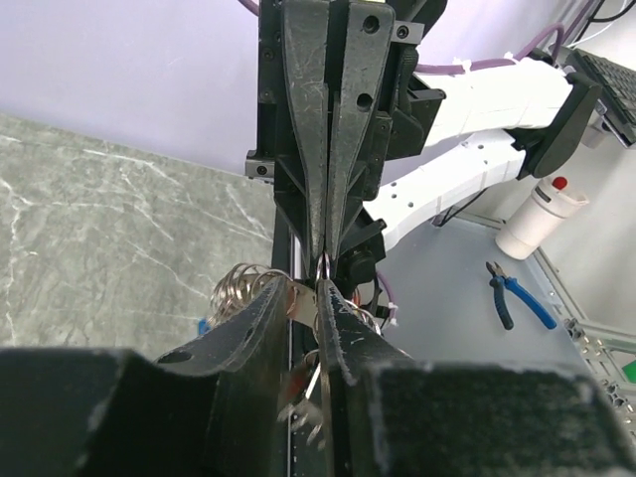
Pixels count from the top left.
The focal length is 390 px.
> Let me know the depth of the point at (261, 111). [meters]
0.207 m
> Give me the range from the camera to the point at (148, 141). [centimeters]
68.7 cm
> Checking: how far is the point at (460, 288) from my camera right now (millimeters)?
661 mm
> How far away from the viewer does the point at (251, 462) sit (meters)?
0.078 m
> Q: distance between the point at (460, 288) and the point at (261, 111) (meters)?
0.551 m
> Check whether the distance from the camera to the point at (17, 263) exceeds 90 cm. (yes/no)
no
